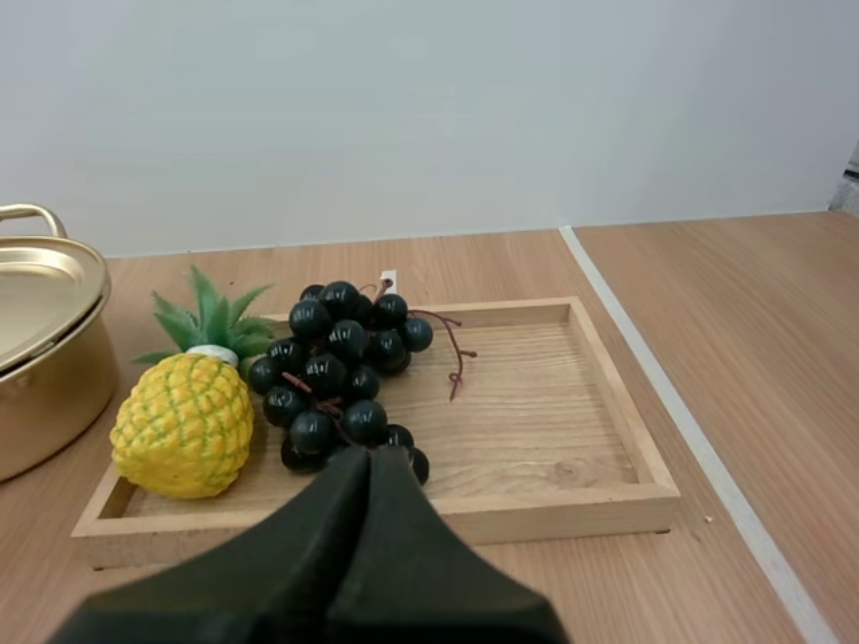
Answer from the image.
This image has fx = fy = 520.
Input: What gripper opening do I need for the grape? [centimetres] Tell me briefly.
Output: Somewhere near 2.1 cm.
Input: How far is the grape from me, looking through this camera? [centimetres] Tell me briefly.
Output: About 25.1 cm.
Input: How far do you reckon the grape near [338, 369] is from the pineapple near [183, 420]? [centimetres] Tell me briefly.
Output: Around 7.1 cm, point to point.
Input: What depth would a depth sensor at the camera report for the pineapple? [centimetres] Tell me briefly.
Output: Looks like 22.0 cm.
